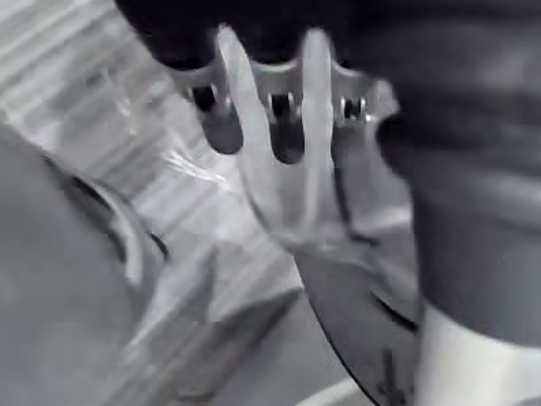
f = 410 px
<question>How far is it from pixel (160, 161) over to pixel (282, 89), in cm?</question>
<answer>47.7 cm</answer>
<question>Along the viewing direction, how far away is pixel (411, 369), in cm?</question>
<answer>19.0 cm</answer>
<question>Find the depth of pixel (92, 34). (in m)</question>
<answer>0.573 m</answer>
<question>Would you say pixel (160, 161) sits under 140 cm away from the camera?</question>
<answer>yep</answer>
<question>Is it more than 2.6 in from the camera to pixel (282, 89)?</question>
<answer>yep</answer>
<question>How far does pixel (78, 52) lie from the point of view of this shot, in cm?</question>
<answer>56.6 cm</answer>
